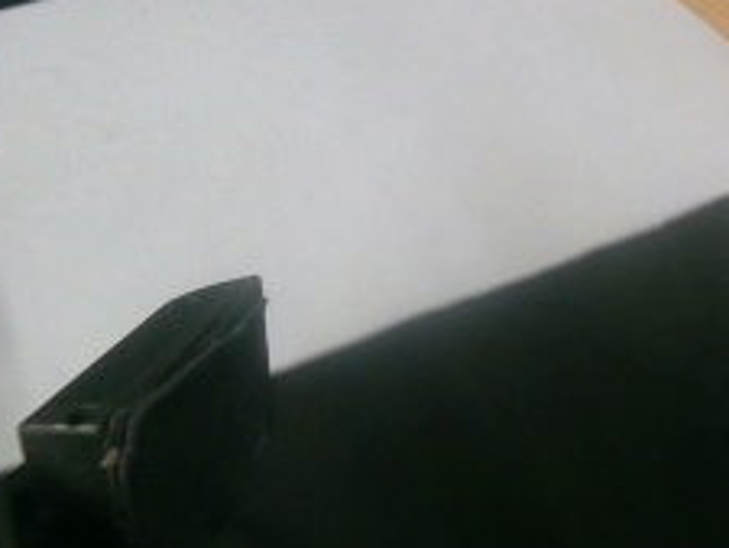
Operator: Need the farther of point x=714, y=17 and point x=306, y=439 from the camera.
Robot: point x=714, y=17
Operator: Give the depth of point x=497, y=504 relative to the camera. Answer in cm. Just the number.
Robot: 19.0
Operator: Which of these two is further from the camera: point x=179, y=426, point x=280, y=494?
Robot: point x=280, y=494
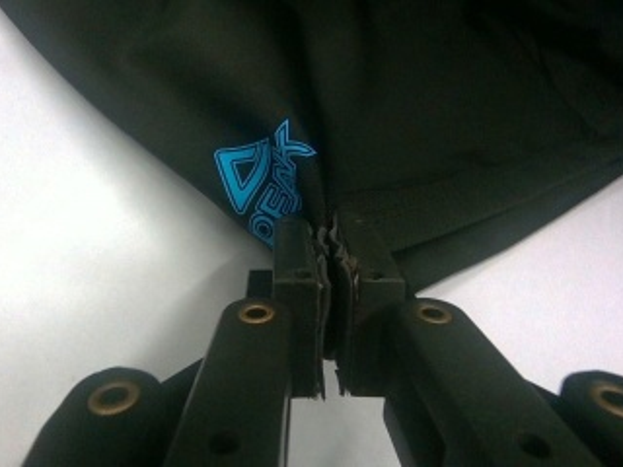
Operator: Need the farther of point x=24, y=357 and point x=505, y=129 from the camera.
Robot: point x=505, y=129
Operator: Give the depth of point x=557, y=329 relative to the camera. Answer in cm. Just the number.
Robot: 13.7
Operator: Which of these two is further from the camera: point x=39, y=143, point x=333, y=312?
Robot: point x=39, y=143
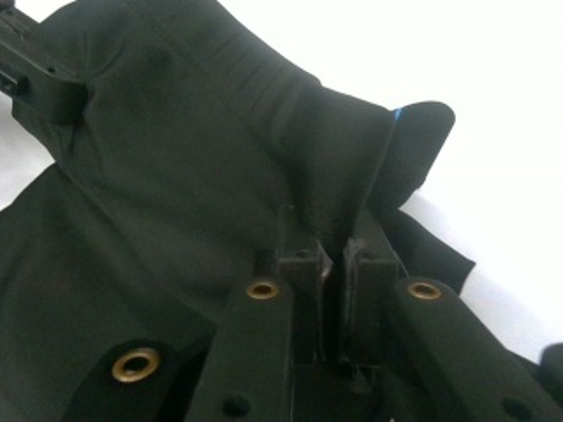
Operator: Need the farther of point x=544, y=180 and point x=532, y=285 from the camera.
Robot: point x=544, y=180
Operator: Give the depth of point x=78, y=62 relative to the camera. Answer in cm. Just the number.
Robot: 17.3
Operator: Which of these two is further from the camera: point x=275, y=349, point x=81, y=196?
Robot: point x=81, y=196
